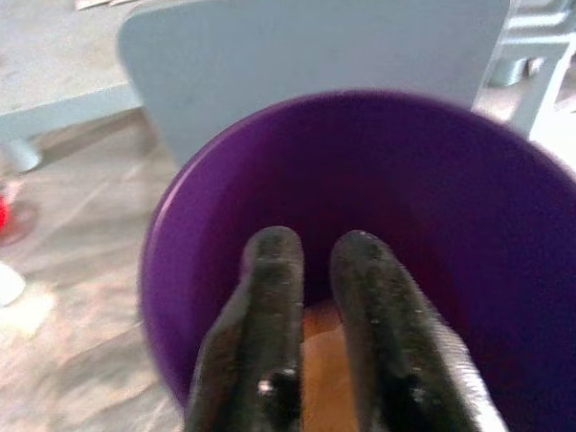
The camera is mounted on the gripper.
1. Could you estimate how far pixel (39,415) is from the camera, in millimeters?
roughly 751 mm
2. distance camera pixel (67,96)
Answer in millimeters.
roughly 571 mm
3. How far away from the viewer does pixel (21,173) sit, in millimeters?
roughly 1133 mm
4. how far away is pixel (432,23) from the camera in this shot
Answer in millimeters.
roughly 372 mm
